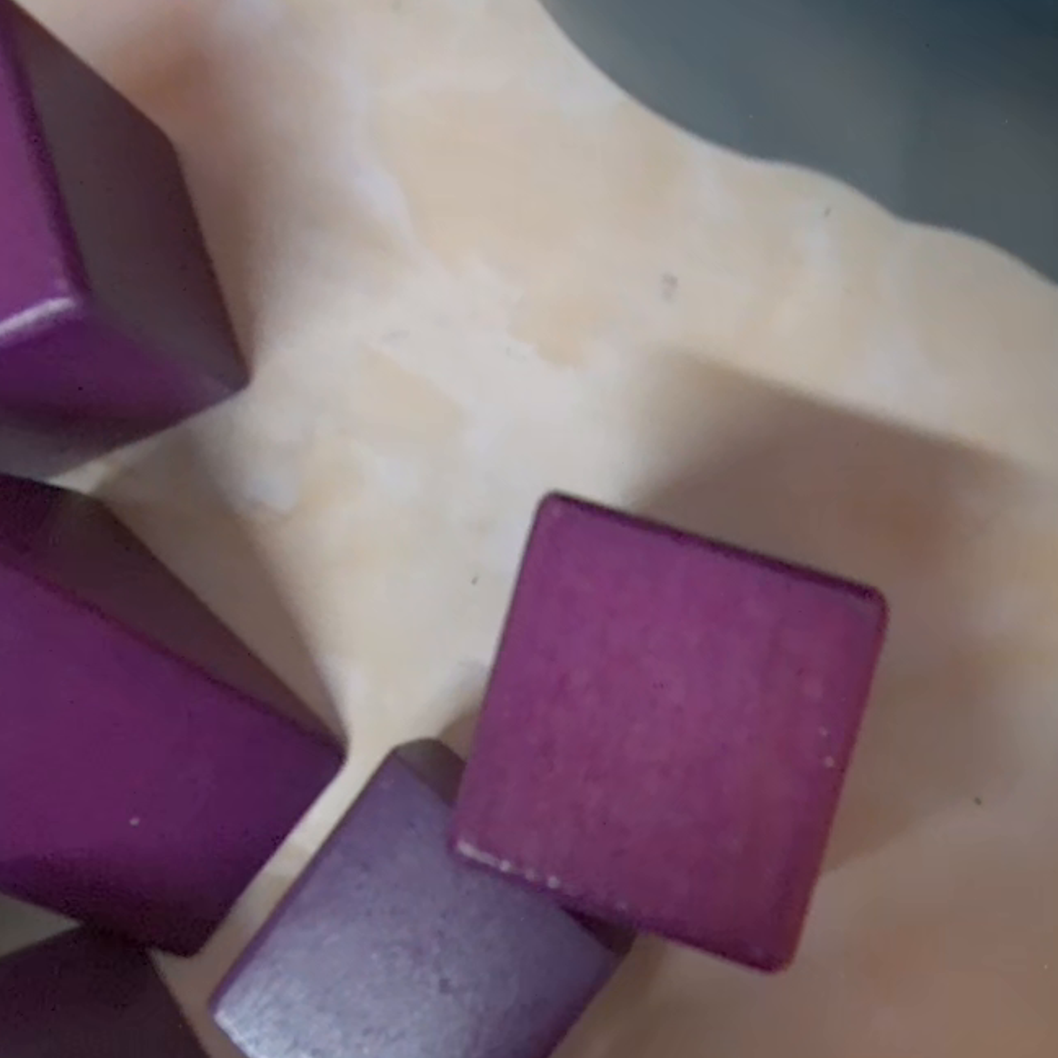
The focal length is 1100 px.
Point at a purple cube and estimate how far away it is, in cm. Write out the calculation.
Pixel: (684, 666)
Endpoints: (490, 682), (843, 785)
Span in pixels = √((843 - 490)² + (785 - 682)²) = 368 px
True span ≈ 3.0 cm
Depth = focal length · true span / span in pixels = 1100 · 3.0 / 368 = 9.0 cm
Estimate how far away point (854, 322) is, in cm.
11.4
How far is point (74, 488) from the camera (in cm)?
12.4
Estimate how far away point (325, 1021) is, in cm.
10.6
